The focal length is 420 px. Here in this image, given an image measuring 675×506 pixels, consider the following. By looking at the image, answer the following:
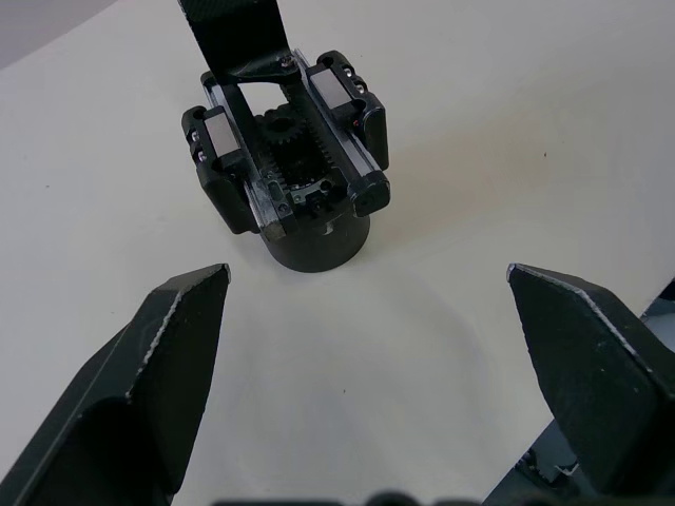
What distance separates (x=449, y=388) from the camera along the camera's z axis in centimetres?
13.9

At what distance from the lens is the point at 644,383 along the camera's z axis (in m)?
0.06

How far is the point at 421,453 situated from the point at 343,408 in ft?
0.09

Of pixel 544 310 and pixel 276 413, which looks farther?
pixel 276 413

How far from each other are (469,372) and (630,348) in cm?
8.1

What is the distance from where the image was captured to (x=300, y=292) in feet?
0.55

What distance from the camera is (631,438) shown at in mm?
62

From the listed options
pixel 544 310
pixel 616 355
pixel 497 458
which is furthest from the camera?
pixel 497 458

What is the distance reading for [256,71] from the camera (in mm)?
152

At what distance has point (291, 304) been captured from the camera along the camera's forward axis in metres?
0.16

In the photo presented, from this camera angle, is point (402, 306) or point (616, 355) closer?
point (616, 355)

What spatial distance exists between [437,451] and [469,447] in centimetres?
1.0

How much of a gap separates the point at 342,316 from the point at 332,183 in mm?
51

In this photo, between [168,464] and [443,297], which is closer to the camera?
[168,464]

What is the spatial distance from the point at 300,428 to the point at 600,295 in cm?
10.0

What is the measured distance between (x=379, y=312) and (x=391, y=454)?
1.91 inches

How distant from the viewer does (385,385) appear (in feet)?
0.47

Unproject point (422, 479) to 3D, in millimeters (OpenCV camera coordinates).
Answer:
(26, 69, 127)

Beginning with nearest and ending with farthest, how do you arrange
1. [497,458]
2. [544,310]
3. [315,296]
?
1. [544,310]
2. [497,458]
3. [315,296]

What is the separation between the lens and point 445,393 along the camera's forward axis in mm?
138

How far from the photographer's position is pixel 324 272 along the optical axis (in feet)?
0.56

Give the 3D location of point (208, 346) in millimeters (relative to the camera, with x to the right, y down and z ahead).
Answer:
(-26, 19, 84)

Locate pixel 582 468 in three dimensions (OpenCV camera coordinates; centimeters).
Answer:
(4.3, 3.8, 7.3)
